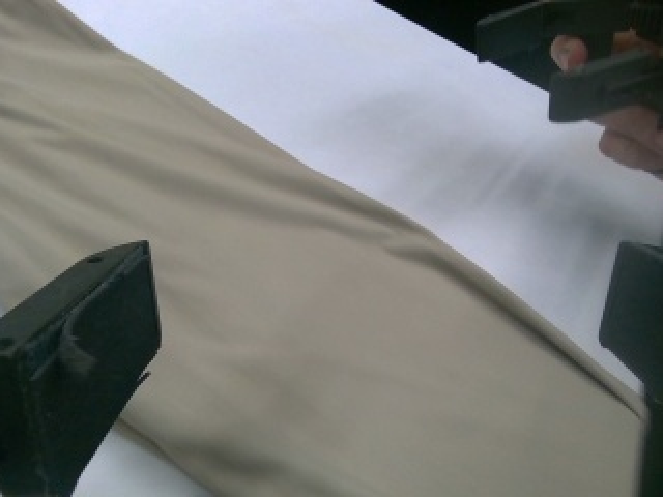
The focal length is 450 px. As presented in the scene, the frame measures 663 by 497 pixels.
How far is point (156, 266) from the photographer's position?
19.8 cm

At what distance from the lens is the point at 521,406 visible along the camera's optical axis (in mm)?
205

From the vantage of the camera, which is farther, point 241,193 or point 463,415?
point 241,193

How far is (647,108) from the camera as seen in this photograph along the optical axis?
0.25 m

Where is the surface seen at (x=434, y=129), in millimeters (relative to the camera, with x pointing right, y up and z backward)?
(81, 95, -358)

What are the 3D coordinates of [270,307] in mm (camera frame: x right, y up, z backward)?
(-27, -26, -199)

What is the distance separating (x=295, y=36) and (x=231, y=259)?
0.28 metres

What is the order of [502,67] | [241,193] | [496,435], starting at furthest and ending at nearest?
[502,67] → [241,193] → [496,435]

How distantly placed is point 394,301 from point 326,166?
0.10 metres

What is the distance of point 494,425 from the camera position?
19.4 cm

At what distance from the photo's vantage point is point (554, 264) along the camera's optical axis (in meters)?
0.28

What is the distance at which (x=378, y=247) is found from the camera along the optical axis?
24.6cm

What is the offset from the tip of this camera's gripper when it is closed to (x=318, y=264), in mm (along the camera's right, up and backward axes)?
(-17, -6, -113)

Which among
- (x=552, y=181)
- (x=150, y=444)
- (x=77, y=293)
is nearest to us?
(x=77, y=293)

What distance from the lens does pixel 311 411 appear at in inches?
6.84

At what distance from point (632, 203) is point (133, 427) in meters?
0.39

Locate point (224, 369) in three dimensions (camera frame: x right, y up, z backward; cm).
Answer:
(-4.2, -4.7, -17.5)

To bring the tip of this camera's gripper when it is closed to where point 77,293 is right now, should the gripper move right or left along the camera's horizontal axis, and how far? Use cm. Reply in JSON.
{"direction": "left", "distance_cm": 4.8}

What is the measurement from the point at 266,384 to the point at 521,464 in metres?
0.11

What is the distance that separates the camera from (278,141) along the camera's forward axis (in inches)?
11.29

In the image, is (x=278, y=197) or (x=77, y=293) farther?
(x=278, y=197)

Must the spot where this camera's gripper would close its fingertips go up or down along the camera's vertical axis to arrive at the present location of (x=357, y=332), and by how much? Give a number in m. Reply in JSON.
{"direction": "down", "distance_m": 0.036}

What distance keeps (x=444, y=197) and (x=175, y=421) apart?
214mm

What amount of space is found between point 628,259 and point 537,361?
154mm

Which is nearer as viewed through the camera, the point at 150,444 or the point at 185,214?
the point at 150,444

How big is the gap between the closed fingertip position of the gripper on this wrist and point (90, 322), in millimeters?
64

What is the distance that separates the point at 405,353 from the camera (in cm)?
20.5
